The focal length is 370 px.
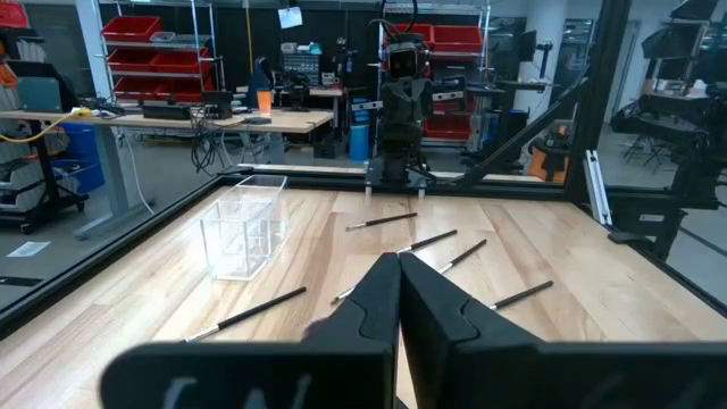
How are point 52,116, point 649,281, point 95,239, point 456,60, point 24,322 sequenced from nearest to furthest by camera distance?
point 24,322, point 649,281, point 52,116, point 95,239, point 456,60

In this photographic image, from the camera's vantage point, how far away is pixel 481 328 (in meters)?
0.063

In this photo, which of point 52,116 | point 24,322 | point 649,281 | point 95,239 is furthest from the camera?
point 95,239

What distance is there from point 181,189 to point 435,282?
331.0 cm

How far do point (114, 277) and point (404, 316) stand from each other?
463mm

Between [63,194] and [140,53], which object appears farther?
[140,53]

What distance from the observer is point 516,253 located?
523mm

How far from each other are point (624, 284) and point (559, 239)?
0.127 meters

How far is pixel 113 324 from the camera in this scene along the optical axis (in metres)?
0.356

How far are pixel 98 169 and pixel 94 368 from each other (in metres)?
3.259

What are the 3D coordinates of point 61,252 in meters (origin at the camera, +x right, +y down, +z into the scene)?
(-1.774, 0.263, 2.117)

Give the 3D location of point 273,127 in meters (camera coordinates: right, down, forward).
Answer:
(-0.472, -0.403, 1.857)

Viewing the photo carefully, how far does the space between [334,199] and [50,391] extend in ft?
1.616

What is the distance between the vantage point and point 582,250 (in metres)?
0.543

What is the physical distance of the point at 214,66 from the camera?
4.458 m

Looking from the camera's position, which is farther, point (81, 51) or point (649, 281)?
point (81, 51)

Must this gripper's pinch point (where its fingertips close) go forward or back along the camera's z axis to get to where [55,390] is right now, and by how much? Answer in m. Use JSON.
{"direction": "forward", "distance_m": 0.175}

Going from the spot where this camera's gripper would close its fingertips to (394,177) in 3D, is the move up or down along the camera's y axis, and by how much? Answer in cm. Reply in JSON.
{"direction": "up", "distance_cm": 8.0}

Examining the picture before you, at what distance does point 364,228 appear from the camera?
586 mm

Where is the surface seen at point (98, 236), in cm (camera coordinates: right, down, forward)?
(-172.4, 18.8, 233.8)

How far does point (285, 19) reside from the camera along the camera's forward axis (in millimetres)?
4449

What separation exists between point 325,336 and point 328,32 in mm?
4880

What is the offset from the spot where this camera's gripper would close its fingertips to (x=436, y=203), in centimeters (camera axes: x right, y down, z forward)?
(12.4, -2.6, 59.4)

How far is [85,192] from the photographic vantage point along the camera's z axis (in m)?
2.788

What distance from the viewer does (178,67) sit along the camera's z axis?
4.113m

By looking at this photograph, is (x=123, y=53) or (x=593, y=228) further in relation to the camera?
(x=123, y=53)

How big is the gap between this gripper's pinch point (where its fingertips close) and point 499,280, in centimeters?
38.6
